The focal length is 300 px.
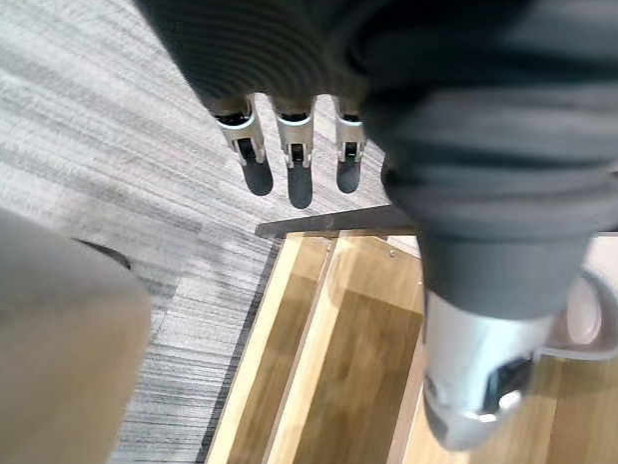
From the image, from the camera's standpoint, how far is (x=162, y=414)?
494 mm

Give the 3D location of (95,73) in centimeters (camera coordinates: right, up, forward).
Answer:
(-32.4, 24.0, 47.1)

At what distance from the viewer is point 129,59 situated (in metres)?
0.491

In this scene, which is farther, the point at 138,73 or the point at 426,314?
the point at 138,73

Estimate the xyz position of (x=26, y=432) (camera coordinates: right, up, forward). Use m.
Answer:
(-0.100, -0.071, 0.106)

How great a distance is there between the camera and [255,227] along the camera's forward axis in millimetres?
572

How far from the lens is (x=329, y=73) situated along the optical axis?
2.68 inches

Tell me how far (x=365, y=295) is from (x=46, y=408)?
281mm

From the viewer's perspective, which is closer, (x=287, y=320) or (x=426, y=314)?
(x=426, y=314)

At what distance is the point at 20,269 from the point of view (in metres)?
0.127

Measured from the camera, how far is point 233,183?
55.7 centimetres

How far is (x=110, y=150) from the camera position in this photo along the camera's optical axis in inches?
18.84

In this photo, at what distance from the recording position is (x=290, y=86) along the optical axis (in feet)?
0.261

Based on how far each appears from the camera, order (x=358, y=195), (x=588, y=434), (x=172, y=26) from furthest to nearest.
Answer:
(x=358, y=195) > (x=588, y=434) > (x=172, y=26)

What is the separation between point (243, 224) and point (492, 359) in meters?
0.528

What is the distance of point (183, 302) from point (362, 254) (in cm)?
33.8

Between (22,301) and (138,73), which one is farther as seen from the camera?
(138,73)

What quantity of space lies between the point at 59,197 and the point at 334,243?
0.414 m

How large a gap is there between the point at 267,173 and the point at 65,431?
0.485ft

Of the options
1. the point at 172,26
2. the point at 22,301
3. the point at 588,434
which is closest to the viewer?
the point at 172,26

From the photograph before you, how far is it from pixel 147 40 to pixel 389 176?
0.599m

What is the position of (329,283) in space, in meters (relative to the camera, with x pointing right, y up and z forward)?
(0.023, -0.056, 0.324)

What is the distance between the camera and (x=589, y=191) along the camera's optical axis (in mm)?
44
